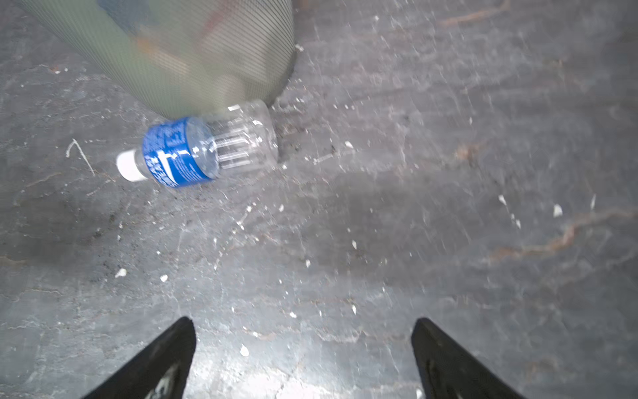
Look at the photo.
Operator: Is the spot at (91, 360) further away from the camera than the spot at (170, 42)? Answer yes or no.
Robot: Yes
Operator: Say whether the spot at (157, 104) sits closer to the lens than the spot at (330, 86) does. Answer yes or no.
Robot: Yes
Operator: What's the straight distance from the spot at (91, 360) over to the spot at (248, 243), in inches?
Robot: 7.5
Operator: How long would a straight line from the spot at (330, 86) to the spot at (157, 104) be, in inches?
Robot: 7.5
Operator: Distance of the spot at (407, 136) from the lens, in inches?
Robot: 9.8
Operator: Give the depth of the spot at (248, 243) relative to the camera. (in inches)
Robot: 9.4
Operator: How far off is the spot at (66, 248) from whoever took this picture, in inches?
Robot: 10.3
